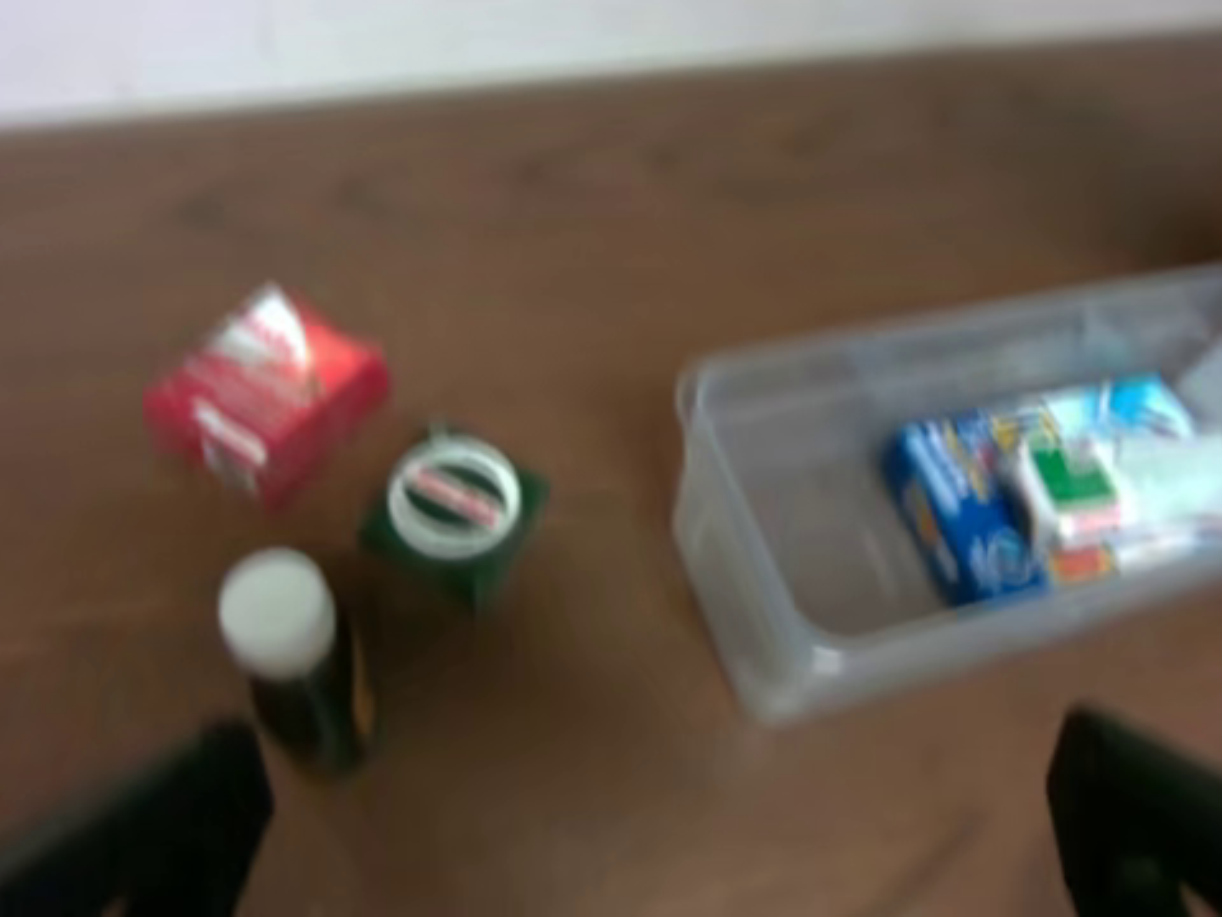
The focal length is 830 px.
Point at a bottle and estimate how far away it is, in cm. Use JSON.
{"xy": [288, 638], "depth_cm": 23.8}
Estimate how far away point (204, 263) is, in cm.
46.0
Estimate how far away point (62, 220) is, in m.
0.47
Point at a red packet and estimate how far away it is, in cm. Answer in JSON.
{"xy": [278, 385], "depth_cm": 37.5}
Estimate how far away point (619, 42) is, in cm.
59.4
